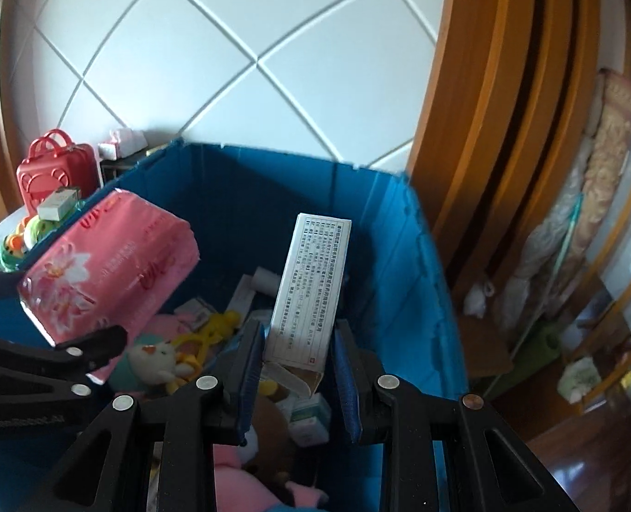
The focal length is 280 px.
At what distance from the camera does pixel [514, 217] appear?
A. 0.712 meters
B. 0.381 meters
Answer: A. 0.712 meters
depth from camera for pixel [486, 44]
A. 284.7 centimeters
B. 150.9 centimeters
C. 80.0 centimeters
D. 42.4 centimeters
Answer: D. 42.4 centimeters
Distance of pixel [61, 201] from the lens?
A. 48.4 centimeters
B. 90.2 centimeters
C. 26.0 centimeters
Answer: A. 48.4 centimeters
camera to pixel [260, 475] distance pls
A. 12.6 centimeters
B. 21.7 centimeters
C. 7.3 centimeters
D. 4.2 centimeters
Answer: B. 21.7 centimeters
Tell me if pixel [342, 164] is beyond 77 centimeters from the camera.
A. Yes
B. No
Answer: B. No
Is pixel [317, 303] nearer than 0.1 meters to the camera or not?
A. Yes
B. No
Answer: B. No
